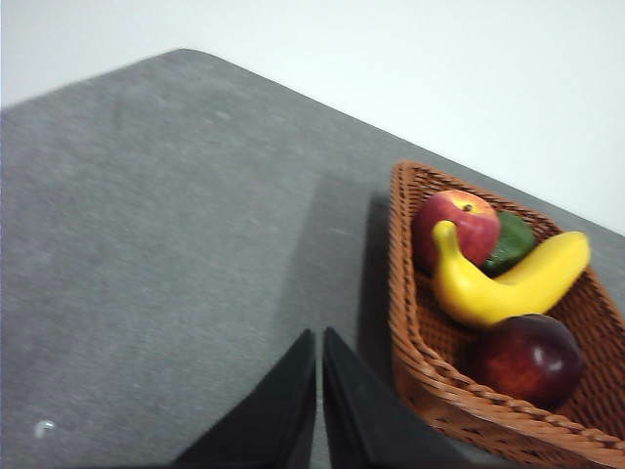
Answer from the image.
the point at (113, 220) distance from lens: 30 centimetres
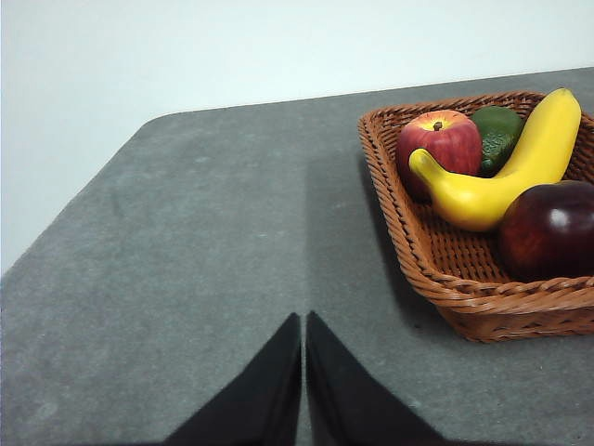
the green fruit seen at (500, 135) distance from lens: 36 centimetres
